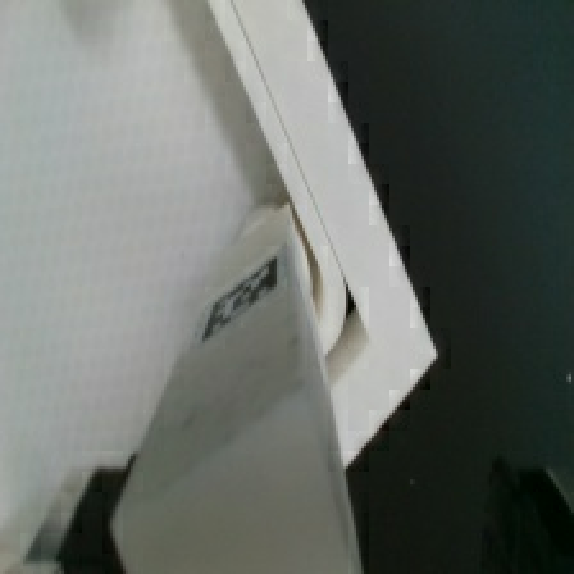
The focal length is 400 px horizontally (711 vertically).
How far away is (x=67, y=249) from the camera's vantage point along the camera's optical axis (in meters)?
0.183

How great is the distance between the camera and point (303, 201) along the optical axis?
15.9 cm

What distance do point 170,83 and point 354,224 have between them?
0.086m

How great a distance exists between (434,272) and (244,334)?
13.3 centimetres

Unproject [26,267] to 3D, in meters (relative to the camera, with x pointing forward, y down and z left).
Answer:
(0.183, -0.004, 0.119)

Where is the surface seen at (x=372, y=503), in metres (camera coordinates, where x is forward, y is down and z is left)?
(0.207, 0.064, -0.042)

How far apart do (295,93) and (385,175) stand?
0.178 feet

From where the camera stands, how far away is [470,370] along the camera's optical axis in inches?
7.86

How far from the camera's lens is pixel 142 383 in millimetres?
192

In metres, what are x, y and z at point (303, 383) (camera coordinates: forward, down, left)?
(0.058, 0.008, -0.002)

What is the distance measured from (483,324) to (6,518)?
0.787 ft

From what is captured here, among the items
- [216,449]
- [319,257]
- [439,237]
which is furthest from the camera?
[439,237]

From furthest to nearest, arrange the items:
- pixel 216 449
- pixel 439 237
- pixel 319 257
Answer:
pixel 439 237 > pixel 319 257 > pixel 216 449

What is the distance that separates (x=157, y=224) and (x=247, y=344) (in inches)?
4.57

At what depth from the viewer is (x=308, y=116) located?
0.507ft

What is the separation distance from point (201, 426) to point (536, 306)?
0.187 m

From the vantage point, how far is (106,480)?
7.6 centimetres

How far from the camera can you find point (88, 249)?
0.183 metres

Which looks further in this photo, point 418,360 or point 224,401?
point 418,360

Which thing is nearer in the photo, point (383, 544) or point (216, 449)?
point (216, 449)

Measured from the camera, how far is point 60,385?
0.628 ft

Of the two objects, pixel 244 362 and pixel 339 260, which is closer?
pixel 244 362

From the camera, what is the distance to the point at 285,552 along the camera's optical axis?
60mm
